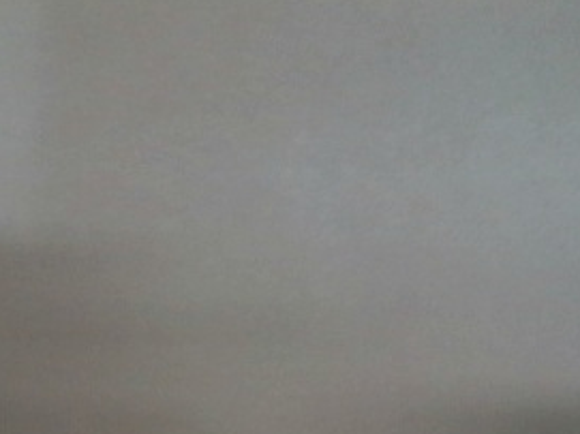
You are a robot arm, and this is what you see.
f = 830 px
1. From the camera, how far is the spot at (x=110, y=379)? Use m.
0.429
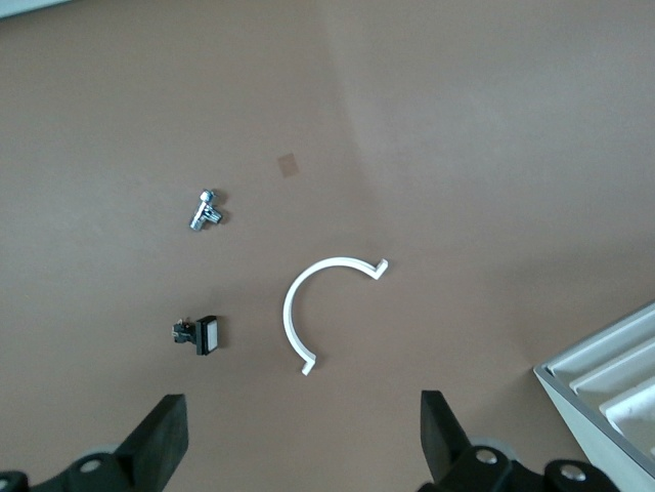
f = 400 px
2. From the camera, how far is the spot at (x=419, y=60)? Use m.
0.531
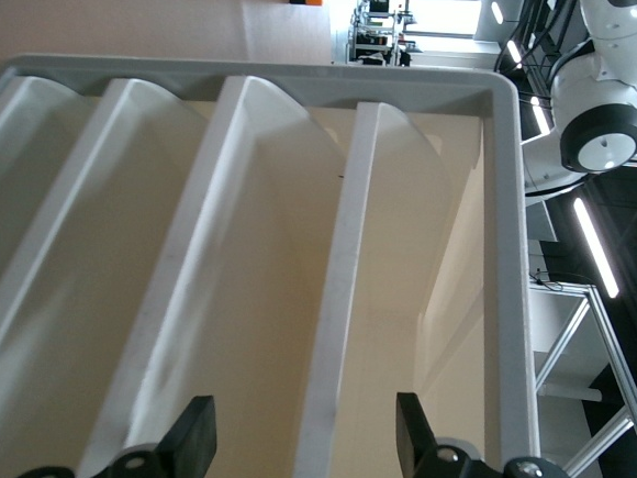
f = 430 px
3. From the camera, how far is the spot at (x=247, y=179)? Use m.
0.227
